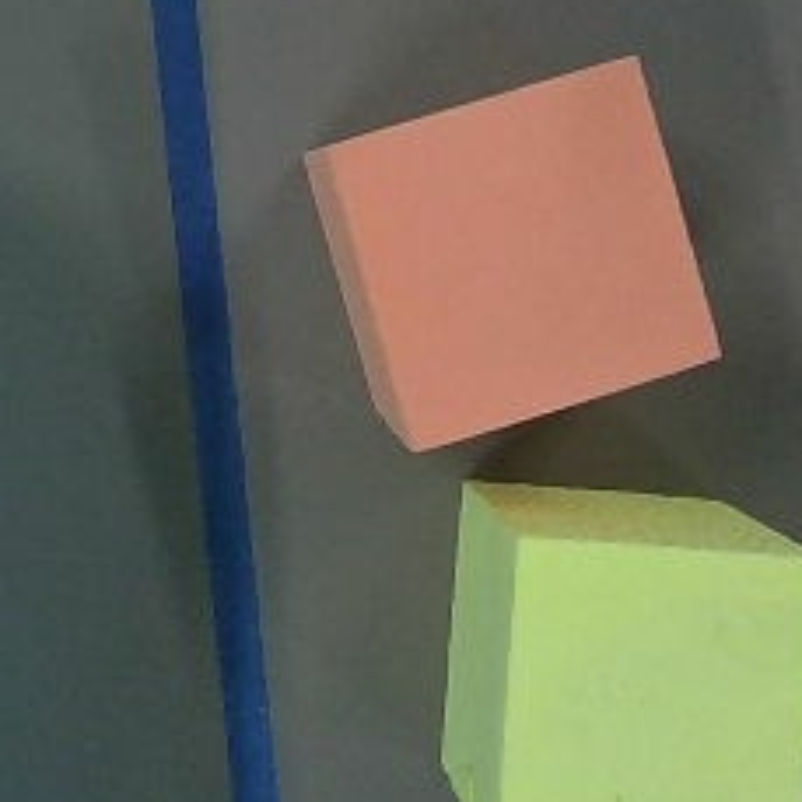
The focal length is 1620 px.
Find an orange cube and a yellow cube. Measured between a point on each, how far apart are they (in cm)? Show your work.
Orange cube: at (509, 246), depth ~ 30.9 cm
Yellow cube: at (635, 632), depth ~ 31.1 cm
Difference across the image ~ 7.8 cm
Depth difference = 31.1 - 30.9 = 0.2 cm
Straight-line distance = sqrt(difference across the image**2 + depth difference**2) = sqrt(7.8**2 + 0.2**2) = 7.8 cm
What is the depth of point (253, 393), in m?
0.36
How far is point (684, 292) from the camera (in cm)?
31.1
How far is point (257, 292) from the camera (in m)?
0.36
